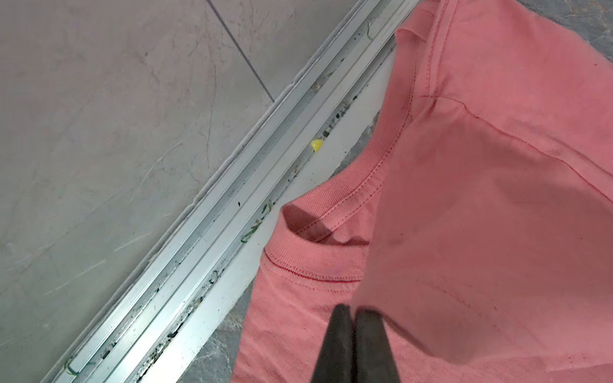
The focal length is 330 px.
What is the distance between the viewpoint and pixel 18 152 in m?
0.152

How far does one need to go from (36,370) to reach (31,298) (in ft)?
0.255

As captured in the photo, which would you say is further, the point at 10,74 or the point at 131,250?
the point at 131,250

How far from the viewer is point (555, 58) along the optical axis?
0.179 metres

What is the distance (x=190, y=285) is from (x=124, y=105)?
0.126 metres

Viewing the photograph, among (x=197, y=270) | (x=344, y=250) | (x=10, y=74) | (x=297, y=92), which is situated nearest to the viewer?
(x=10, y=74)

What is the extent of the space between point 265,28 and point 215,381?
200mm

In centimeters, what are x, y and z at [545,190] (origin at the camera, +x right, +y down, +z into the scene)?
(14.2, 0.0, 17.9)

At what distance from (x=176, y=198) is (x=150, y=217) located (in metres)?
0.020

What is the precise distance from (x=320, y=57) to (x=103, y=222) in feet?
0.627

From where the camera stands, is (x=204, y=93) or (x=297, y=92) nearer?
(x=204, y=93)

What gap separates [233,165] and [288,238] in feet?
0.340

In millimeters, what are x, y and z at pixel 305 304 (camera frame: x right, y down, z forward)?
(1, 60, 205)

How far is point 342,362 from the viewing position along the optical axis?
0.077 metres

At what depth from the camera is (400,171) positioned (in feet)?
0.653

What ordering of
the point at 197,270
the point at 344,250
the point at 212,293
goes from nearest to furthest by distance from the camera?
the point at 344,250 < the point at 212,293 < the point at 197,270

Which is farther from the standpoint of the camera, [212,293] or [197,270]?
[197,270]

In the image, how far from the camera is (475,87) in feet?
0.637

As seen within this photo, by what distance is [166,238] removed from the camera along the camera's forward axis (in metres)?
0.282

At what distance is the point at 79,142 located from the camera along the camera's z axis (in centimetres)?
17.0

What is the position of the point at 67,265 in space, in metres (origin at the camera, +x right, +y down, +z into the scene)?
(-0.135, 0.037, 0.222)

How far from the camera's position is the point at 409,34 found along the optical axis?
8.66 inches

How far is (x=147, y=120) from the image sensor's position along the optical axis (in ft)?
0.632
